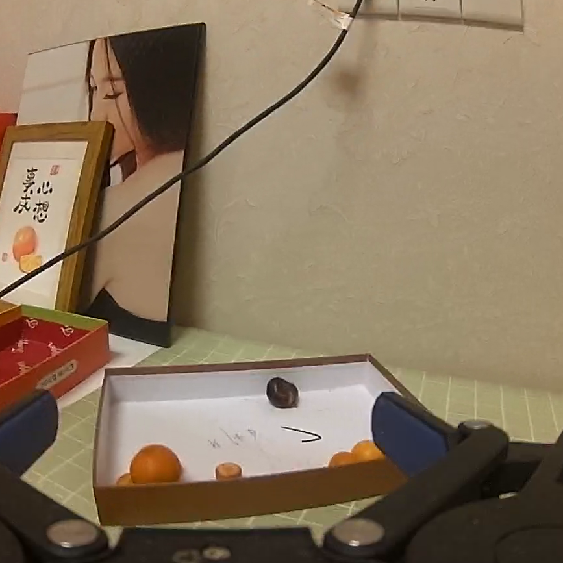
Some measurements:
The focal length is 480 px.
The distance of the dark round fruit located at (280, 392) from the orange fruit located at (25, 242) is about 503 mm.
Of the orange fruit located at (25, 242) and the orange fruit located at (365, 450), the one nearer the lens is the orange fruit located at (365, 450).
